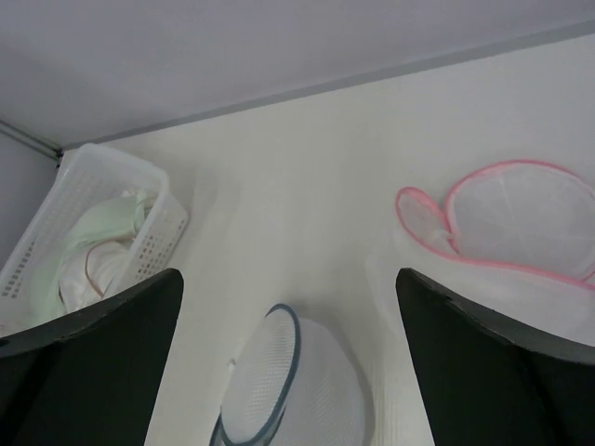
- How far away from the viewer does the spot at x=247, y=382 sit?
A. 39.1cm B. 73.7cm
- A.
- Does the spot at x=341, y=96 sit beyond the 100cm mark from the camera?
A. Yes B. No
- B.
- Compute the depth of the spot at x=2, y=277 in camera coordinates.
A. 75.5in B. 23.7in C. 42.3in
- B.
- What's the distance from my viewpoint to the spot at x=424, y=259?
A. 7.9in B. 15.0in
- B.
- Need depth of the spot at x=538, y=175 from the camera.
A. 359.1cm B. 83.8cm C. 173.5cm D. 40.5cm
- D.
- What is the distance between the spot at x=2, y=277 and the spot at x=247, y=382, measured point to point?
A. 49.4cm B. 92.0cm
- A.
